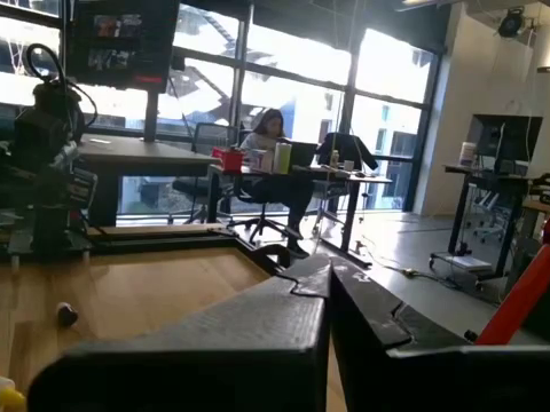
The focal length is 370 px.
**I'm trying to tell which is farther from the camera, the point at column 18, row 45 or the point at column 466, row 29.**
The point at column 466, row 29.

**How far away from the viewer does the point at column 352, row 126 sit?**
About 4.60 metres.

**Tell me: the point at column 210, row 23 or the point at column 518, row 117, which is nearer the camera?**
The point at column 518, row 117.

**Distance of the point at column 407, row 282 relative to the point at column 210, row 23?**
About 2.97 metres.

